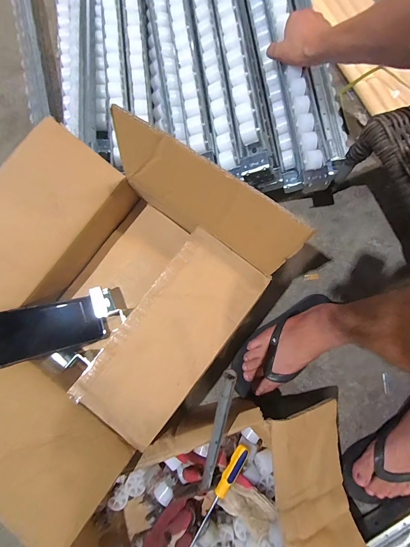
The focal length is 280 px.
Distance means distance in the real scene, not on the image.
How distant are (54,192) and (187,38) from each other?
0.404 metres

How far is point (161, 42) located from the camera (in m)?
0.576

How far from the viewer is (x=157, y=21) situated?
0.589m

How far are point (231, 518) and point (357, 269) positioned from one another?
0.522 meters

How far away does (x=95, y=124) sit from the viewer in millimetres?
598

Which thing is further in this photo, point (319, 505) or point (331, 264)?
point (331, 264)

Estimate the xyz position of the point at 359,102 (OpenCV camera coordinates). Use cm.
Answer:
(36.6, -40.5, 67.2)

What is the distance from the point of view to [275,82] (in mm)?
569

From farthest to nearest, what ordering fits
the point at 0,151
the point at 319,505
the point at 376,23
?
the point at 0,151 → the point at 319,505 → the point at 376,23

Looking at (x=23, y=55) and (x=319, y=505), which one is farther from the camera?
(x=23, y=55)

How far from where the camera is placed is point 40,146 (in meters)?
0.412

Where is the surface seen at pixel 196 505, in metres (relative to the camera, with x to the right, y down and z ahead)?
(-0.015, 0.406, 0.495)

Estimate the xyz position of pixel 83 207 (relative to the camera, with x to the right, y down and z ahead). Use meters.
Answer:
(-0.189, -0.102, 0.440)

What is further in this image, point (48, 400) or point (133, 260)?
point (133, 260)

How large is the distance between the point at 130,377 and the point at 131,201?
299 mm

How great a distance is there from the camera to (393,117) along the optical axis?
1.392ft

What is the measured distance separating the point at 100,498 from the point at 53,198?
41.4 cm

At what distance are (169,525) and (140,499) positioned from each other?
0.075 meters

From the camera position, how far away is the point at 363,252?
1.978ft

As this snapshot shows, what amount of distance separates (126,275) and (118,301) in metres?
0.050

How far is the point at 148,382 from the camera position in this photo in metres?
0.417

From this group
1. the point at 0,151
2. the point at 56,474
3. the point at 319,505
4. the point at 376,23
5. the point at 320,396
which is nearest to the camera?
the point at 376,23

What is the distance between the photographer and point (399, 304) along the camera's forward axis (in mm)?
280
